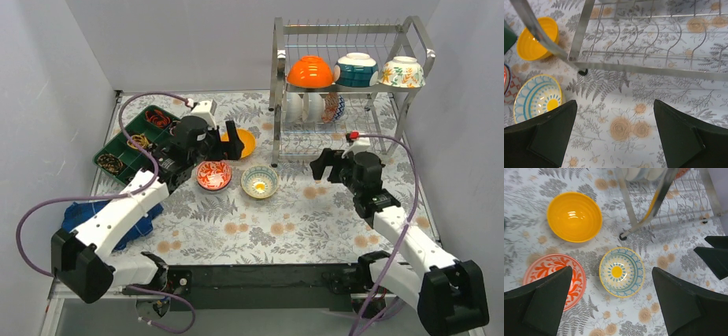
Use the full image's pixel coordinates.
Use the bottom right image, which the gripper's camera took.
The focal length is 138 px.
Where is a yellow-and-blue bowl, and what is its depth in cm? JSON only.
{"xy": [621, 272], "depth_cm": 38.2}
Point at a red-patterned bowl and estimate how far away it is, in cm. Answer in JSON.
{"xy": [576, 280], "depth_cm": 30.8}
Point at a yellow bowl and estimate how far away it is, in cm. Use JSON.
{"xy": [574, 216], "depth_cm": 35.6}
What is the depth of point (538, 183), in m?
0.352
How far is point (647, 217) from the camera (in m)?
0.278
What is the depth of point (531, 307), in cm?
7.7
